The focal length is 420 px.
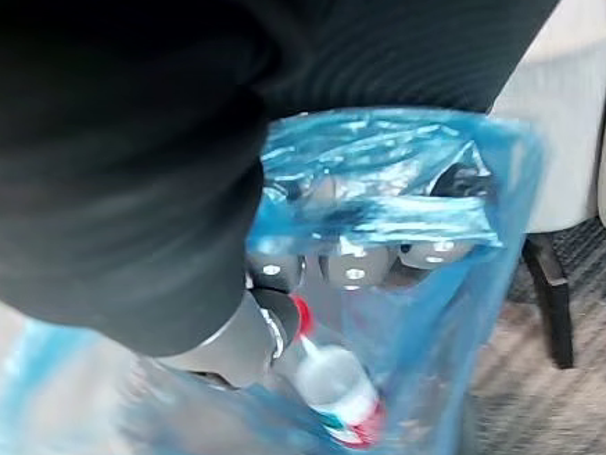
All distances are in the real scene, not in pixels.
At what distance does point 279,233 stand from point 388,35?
59 millimetres

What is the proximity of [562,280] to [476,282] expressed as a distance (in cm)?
28.9

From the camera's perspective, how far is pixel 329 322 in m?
0.14

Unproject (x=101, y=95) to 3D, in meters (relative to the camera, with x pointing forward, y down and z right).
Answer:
(0.046, -0.014, -0.021)

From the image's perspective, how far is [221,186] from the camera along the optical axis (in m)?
0.06

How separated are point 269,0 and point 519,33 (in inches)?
1.56

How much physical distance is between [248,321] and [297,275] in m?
0.03

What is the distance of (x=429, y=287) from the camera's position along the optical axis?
0.13m

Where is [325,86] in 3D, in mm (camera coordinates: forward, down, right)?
(72, -23, 4)

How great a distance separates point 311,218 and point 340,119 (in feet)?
0.08

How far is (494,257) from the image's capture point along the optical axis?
0.419ft

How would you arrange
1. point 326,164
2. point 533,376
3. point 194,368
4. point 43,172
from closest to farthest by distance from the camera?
point 43,172, point 194,368, point 326,164, point 533,376

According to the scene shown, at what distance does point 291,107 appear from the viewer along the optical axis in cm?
7.8

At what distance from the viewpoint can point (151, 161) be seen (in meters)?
0.05

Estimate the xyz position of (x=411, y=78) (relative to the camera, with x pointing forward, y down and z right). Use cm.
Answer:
(7.1, -2.5, 1.8)

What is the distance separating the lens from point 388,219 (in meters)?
0.11

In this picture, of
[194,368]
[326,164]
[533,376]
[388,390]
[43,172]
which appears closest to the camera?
[43,172]

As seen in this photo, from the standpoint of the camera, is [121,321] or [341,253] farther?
[341,253]

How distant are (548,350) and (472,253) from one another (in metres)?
0.36

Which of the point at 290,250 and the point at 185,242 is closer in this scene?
the point at 185,242

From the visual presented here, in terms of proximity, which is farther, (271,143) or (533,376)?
(533,376)

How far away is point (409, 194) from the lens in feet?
0.35

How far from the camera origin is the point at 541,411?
0.37 m
